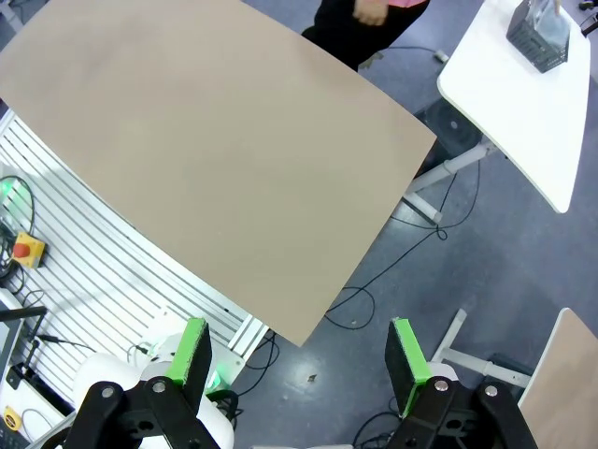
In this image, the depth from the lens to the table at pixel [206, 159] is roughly 68cm.
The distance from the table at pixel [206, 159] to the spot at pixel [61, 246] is 47cm.
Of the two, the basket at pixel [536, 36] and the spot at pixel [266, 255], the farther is the basket at pixel [536, 36].
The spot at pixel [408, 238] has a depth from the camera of 168cm.
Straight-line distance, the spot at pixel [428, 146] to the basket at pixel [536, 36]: 67cm.
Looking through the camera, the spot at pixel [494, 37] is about 89cm away.
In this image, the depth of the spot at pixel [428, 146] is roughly 77cm.
